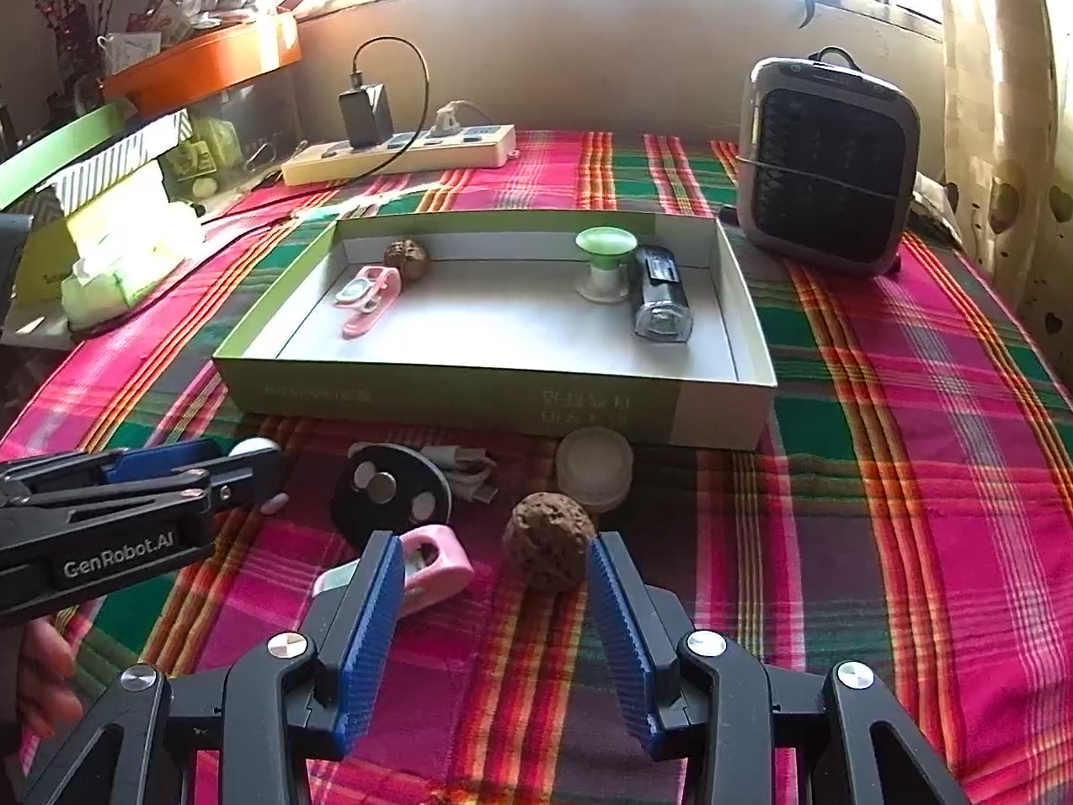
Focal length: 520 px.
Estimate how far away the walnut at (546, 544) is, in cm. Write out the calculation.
Physical size ≈ 3.0 cm
Edge pixels: (536, 588), (558, 494)
Size in pixels = √((558 - 536)² + (588 - 494)²) = 97 px
Distance = focal length · physical size / size in pixels = 520 · 3.0 / 97 = 16.1 cm
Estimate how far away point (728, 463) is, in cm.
18.8
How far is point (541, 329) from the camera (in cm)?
25.9
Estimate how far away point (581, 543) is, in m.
0.148
